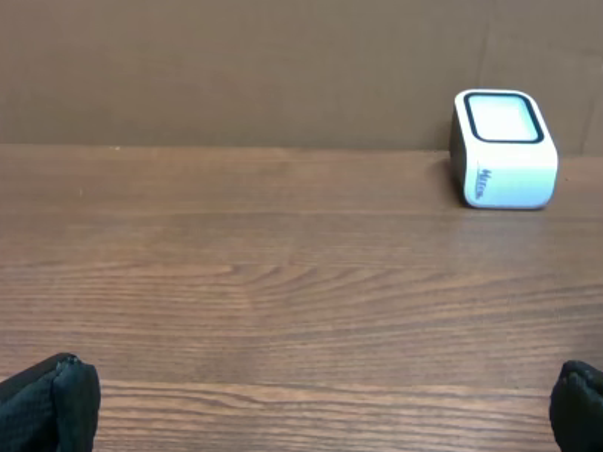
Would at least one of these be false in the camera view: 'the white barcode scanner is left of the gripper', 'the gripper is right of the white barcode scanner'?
Yes.

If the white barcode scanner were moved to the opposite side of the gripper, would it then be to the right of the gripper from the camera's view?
No.

